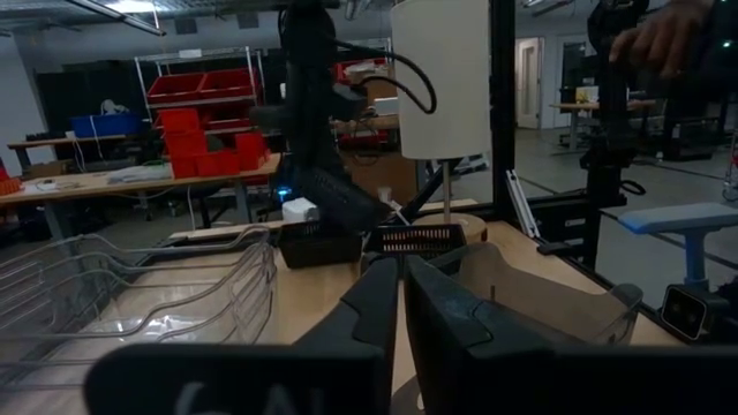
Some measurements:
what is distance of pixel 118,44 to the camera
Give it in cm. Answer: Roughly 434.2 centimeters.
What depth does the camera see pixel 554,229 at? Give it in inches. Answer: That's 32.0 inches.
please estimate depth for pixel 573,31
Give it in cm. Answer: Estimated at 451.5 centimeters.
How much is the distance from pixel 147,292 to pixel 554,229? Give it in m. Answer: Around 0.801 meters.
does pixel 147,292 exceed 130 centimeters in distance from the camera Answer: No
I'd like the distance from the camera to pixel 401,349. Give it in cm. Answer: That's 42.8 centimeters.
